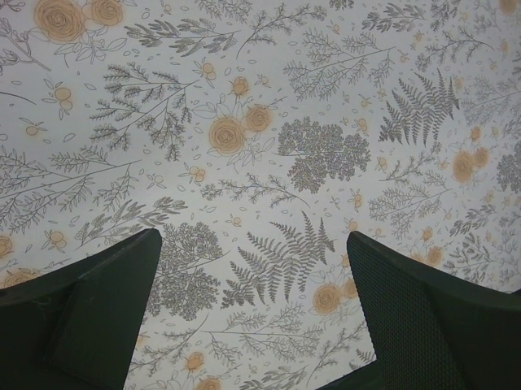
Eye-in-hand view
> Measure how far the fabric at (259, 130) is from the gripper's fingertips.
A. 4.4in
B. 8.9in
B
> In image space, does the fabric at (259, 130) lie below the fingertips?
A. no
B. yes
A
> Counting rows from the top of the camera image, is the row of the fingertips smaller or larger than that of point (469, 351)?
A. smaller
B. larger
A
